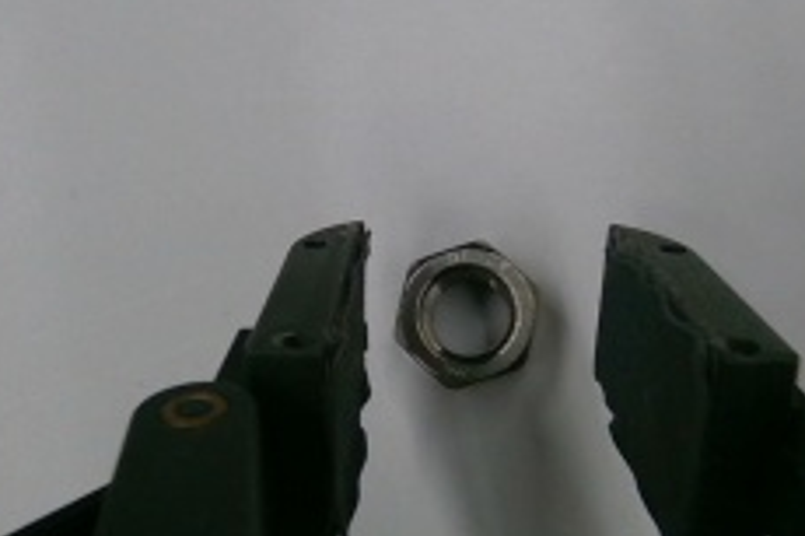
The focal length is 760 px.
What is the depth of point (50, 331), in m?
0.138
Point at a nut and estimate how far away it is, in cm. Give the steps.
Location: (474, 264)
Edges: (447, 250), (485, 381)
Size in the image = sqrt((485 - 447)**2 + (381 - 250)**2) = 136 px
True size ~ 2.0 cm
Depth = focal length * true size / size in the image = 760 * 2.0 / 136 = 11.2 cm
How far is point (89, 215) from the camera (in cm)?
14.1
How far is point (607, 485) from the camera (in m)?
0.119
